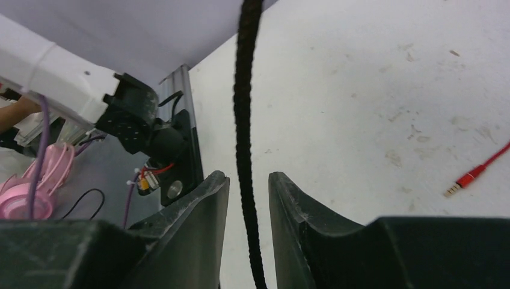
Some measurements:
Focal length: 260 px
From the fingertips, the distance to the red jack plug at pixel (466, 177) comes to 191 mm.
